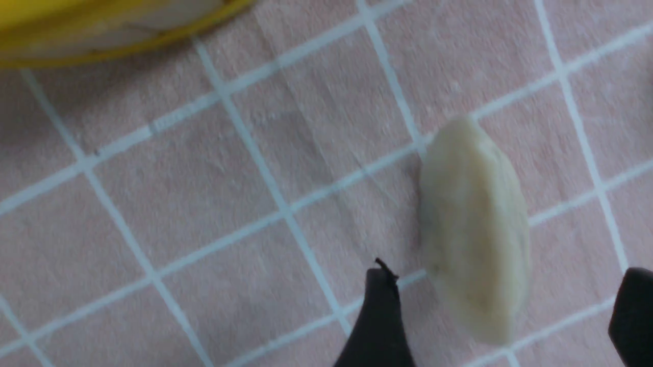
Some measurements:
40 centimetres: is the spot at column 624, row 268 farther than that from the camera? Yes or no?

no

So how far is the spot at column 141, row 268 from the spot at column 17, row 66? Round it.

about 7 centimetres

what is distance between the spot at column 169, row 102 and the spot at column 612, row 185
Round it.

about 15 centimetres

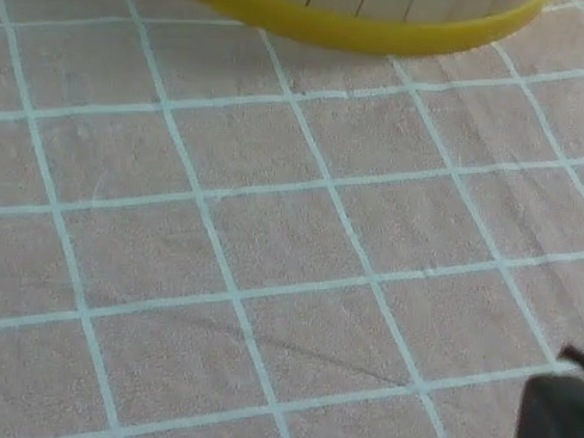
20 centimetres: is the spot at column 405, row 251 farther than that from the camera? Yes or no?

yes

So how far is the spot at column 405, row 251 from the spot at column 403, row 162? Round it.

about 4 centimetres

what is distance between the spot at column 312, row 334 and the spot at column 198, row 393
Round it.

about 5 centimetres

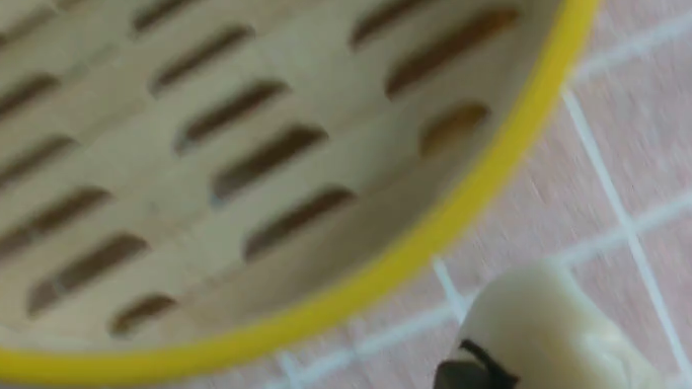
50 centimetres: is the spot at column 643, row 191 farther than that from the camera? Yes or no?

no

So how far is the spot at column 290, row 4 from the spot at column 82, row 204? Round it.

about 7 centimetres

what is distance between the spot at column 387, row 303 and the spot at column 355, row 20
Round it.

about 8 centimetres

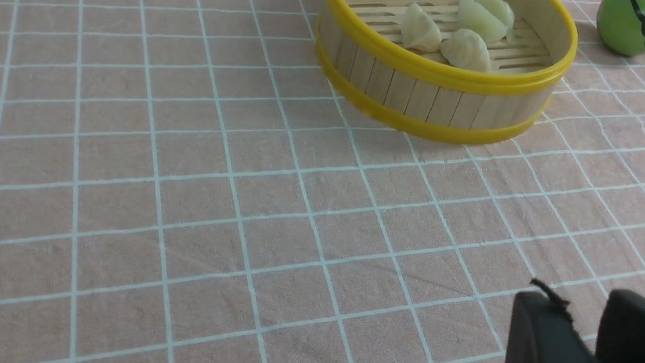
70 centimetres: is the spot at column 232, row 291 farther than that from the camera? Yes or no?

no

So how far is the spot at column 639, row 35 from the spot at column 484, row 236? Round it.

about 31 centimetres

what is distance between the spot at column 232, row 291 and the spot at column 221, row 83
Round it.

about 19 centimetres

